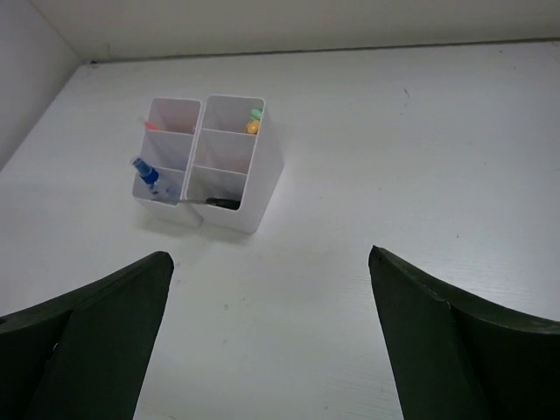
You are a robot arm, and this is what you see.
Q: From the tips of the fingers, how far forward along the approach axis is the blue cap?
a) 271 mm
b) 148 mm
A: a)
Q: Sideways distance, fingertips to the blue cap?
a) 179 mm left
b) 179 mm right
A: a)
